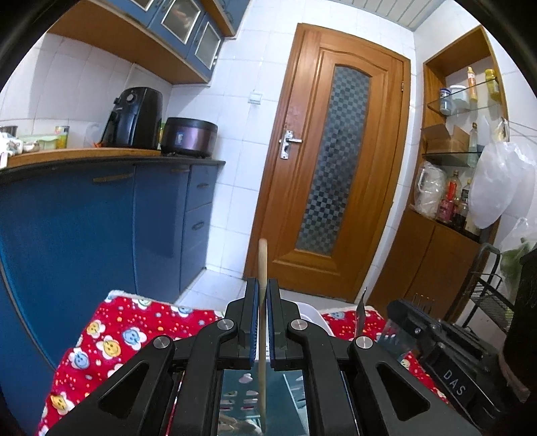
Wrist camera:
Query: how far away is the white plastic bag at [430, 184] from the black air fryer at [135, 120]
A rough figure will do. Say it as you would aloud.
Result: One hundred forty-six centimetres
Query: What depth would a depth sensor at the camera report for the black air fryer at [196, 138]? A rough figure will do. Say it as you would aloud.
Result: Ninety-six centimetres
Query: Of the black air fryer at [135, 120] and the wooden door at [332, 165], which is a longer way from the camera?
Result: The wooden door
